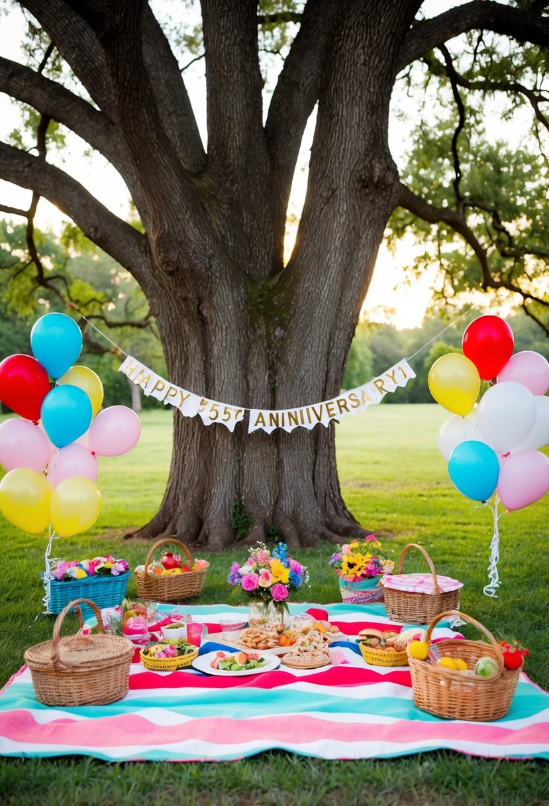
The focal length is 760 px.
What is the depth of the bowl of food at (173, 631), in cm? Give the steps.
Opposite edges: (161, 631), (186, 631)
Real size ≈ 15.7 cm
Apparent size = 186 − 161 = 25 px
Depth = focal length × real size ÷ apparent size = 760 × 15.7 ÷ 25 = 477.3 cm
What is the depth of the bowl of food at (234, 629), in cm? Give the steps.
Opposite edges: (219, 625), (245, 625)
Real size ≈ 16.8 cm
Apparent size = 245 − 219 = 26 px
Depth = focal length × real size ÷ apparent size = 760 × 16.8 ÷ 26 = 491.1 cm
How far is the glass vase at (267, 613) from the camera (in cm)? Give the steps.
Opposite edges: (249, 612), (286, 612)
Real size ≈ 23.4 cm
Apparent size = 286 − 249 = 37 px
Depth = focal length × real size ÷ apparent size = 760 × 23.4 ÷ 37 = 480.6 cm
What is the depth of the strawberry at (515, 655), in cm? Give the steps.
Opposite edges: (500, 650), (529, 650)
Real size ≈ 13.3 cm
Apparent size = 529 − 500 = 29 px
Depth = focal length × real size ÷ apparent size = 760 × 13.3 ÷ 29 = 348.6 cm
